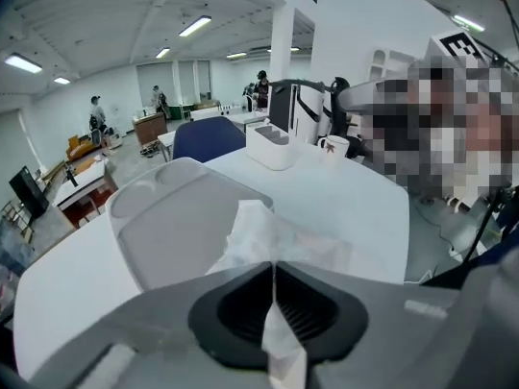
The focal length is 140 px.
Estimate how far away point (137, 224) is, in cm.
16.2
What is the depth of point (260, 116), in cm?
206.8
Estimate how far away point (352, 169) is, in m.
0.46
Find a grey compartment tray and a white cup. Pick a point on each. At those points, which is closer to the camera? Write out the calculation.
Grey compartment tray: pixel (172, 219), depth ≈ 17.7 cm
White cup: pixel (334, 146), depth ≈ 42.2 cm
Compare the depths: 17.7 < 42.2
Answer: grey compartment tray
